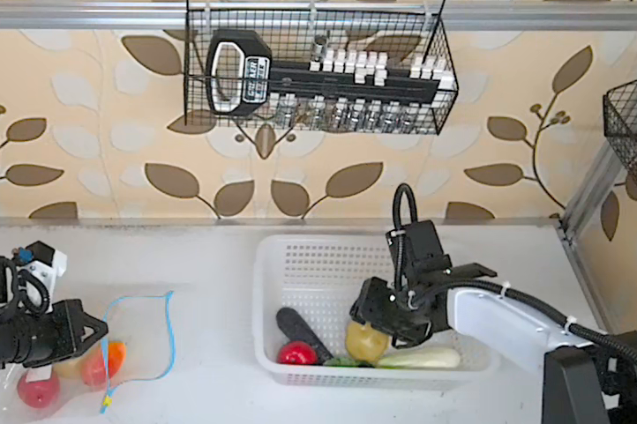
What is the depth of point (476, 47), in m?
0.99
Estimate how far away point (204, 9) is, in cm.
90.7
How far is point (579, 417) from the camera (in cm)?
53.7
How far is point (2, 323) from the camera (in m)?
0.71
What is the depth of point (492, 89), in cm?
104.1
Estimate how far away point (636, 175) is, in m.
0.83
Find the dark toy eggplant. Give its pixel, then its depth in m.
(295, 328), 1.026 m
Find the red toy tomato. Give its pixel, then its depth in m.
(297, 353), 0.970 m
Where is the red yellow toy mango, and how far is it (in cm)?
(105, 359), 84.7 cm
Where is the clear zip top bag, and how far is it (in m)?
(138, 345), 1.070 m
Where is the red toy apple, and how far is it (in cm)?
(40, 393), 94.9 cm
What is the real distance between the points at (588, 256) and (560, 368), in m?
0.82
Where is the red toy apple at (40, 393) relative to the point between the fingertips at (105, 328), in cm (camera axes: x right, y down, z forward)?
-11.2, 10.1, 9.3
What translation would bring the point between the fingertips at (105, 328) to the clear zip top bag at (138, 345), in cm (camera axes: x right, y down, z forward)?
1.7, 4.1, 21.4
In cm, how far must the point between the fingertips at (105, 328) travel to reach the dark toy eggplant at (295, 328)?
31.9
